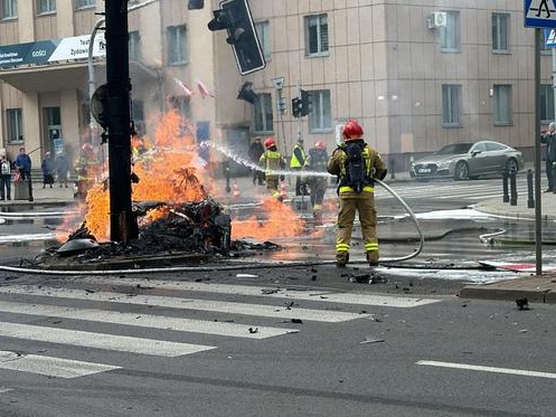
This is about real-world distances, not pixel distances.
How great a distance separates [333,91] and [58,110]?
17.4 m

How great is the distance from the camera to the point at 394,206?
85.2 feet

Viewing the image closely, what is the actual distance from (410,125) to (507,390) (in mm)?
33539

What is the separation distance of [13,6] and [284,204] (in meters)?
34.5

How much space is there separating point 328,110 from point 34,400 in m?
34.7

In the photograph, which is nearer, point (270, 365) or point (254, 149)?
point (270, 365)

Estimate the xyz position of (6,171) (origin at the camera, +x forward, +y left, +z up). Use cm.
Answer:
(3711, 939, 128)

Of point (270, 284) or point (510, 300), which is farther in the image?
point (270, 284)

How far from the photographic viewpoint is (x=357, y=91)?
3876 cm

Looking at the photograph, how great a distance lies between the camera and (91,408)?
651cm

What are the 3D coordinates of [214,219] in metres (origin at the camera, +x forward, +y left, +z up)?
(14.88, 0.89, -0.16)

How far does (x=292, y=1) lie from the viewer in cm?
3765

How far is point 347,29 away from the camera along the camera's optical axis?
38.7 m

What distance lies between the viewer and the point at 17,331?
30.6 feet

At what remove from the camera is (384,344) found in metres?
8.02

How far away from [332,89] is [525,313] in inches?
1243

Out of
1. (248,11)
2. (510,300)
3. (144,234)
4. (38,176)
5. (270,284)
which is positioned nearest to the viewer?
(510,300)

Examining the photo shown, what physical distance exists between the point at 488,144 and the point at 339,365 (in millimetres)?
32479

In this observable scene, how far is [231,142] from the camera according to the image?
3955 centimetres

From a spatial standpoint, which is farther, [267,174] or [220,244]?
[267,174]

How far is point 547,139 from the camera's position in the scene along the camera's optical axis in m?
27.6

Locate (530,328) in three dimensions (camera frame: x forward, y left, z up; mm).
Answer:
(8455, -2014, -954)

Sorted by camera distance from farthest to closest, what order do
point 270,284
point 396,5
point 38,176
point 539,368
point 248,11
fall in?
point 38,176, point 396,5, point 248,11, point 270,284, point 539,368
